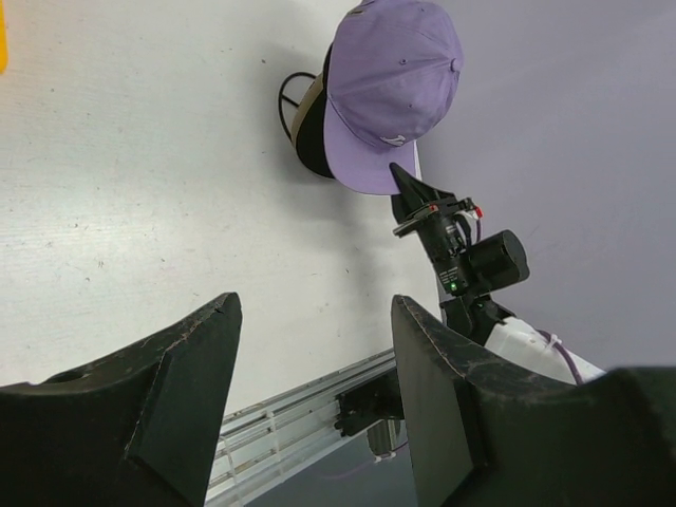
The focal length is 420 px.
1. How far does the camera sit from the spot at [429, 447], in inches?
The camera is 3.6 in from the spot at [429, 447].
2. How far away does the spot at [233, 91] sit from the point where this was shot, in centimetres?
Somewhere near 57.2 cm.
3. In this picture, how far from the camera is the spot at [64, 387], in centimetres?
It's about 6.7 cm away.
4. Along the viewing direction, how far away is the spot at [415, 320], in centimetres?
The camera is 11.4 cm from the spot at [415, 320].
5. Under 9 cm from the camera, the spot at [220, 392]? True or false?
false
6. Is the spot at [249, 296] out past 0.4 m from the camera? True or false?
true
